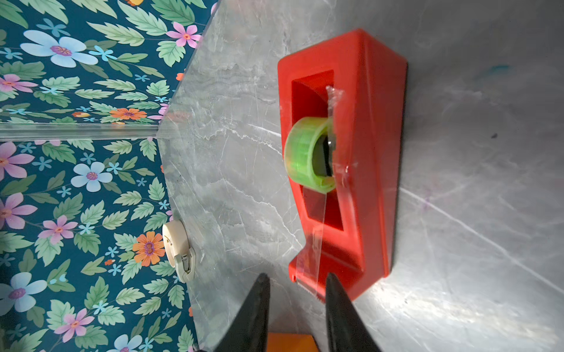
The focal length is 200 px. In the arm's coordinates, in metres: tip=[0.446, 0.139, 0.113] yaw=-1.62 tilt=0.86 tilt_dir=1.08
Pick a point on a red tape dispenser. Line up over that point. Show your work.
Red tape dispenser: pixel (341, 81)
Where the gripper would land: (346, 247)
Error right in the image ≈ 0.006 m, ignoring height (the point only appears left of the landing spot because of the viewpoint)
Error up in the image ≈ 0.091 m
Image right, in the arm's axes = (cos(yaw), sin(yaw)) = (cos(-1.62), sin(-1.62)) = (-0.049, -0.999)
Image up, in the arm's axes = (-sin(yaw), cos(yaw)) = (0.999, -0.049)
Move = error right * image right + error up * image up = 0.006 * (-0.049, -0.999) + 0.091 * (0.999, -0.049) = (0.091, -0.010) m
New position = tip + move = (0.446, 0.139) + (0.091, -0.010) = (0.537, 0.129) m
Distance to move = sqrt(0.091^2 + (-0.010)^2) = 0.092 m
Already lined up (within 0.02 m)? 0.092 >= 0.02, so no
